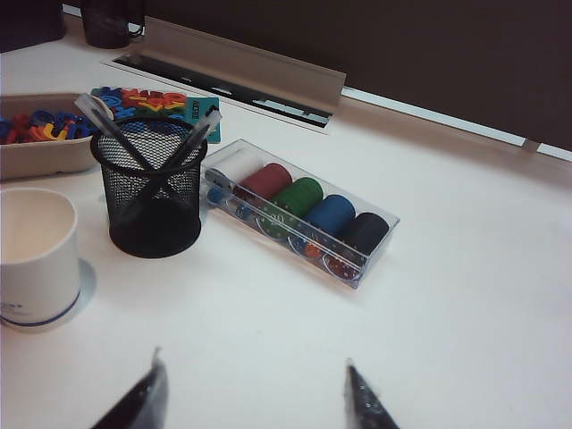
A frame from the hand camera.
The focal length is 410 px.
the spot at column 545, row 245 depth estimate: 18.8 inches
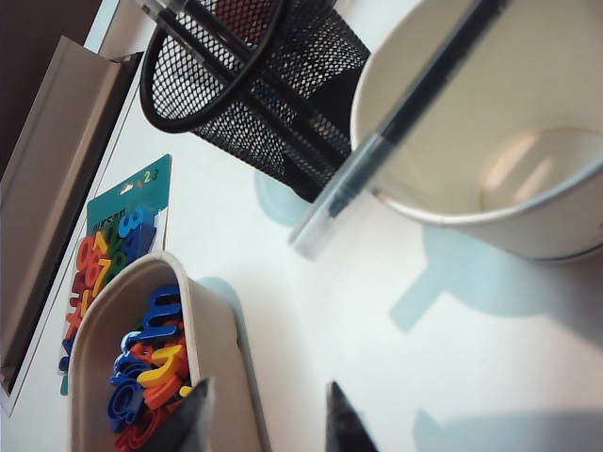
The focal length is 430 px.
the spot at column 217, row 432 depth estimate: 7.1 inches
